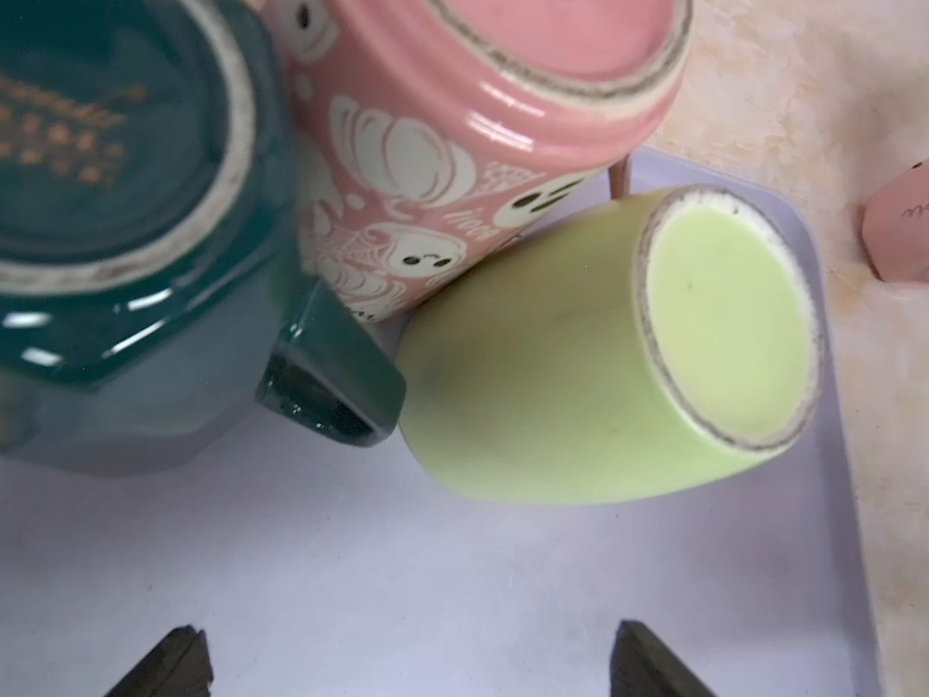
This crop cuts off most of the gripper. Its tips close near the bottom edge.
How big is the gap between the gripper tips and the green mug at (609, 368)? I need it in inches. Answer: 2.7in
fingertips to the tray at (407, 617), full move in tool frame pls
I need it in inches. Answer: 0.1in right, 2.5in down and 2.3in forward
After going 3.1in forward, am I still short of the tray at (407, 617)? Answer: no
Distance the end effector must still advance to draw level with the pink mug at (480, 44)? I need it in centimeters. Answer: 3.2cm
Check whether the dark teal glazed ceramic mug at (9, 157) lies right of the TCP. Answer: no
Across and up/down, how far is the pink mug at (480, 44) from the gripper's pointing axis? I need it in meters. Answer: 0.012m right and 0.093m up
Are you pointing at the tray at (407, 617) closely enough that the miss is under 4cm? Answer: no
